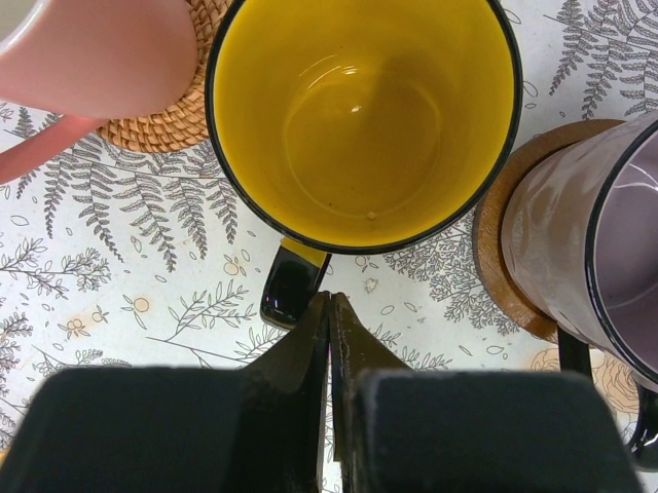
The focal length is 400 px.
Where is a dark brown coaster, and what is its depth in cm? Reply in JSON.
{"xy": [501, 269], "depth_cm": 19.5}
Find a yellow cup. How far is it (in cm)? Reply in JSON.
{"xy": [362, 113], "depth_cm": 19.1}
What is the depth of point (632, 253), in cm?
18.4
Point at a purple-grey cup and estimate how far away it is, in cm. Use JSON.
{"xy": [607, 247], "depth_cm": 18.6}
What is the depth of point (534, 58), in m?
0.193
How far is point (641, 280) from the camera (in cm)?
18.3
